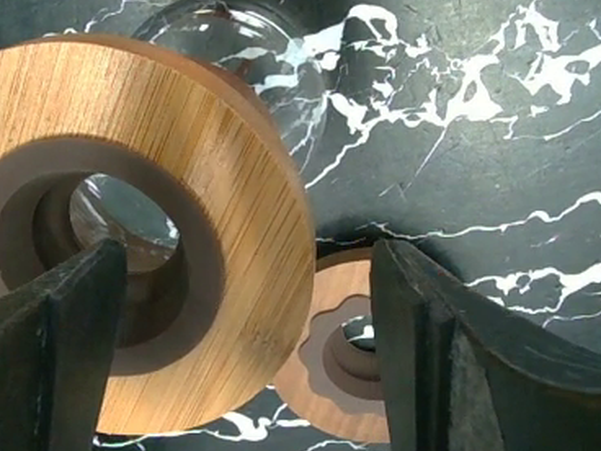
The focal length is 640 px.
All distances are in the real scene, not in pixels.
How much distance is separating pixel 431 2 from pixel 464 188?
0.08 metres

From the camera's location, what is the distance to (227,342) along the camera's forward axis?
0.15 metres

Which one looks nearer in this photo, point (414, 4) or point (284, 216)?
point (284, 216)

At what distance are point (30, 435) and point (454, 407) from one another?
6.1 cm

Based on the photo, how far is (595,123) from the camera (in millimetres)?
266

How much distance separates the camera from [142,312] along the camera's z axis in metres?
0.16

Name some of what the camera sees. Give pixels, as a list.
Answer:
- wooden ring (250, 221)

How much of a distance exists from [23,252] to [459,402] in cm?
10.9

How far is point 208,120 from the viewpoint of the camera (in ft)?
0.42

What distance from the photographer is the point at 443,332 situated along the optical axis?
3.82 inches

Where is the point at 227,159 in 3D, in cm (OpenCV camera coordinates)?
(-1.5, -1.4, 13.1)

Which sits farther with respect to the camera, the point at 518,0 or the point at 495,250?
the point at 495,250

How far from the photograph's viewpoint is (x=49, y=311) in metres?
0.10

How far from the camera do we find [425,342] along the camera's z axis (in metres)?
0.11

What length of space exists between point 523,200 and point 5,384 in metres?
0.24

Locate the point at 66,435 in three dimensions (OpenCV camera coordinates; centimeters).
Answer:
(-4.0, 3.5, 11.0)

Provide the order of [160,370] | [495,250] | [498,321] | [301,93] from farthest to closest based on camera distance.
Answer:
[495,250] > [301,93] > [160,370] > [498,321]

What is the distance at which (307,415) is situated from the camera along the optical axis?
31.3cm
